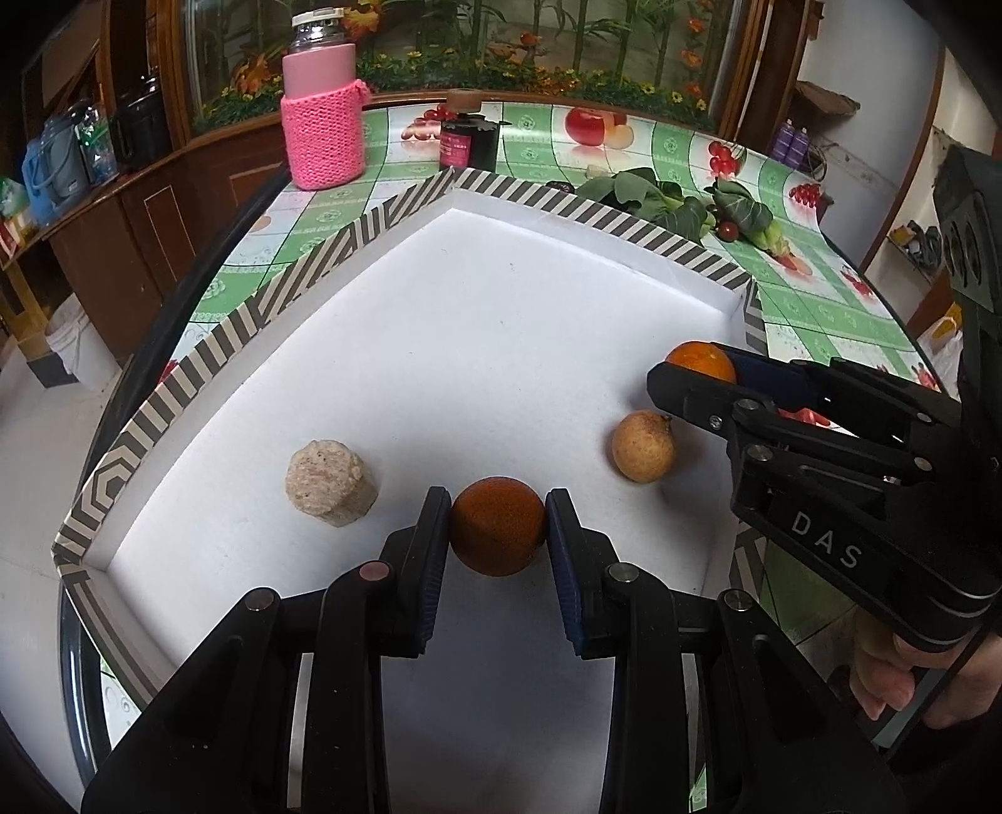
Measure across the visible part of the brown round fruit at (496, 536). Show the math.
True span ≈ 3.0 cm
Edges: (496, 477), (496, 576)
Apparent span = 576 - 477 = 99 px
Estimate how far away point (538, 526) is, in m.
0.11
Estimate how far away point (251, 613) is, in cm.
5.9
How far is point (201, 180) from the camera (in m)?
0.75
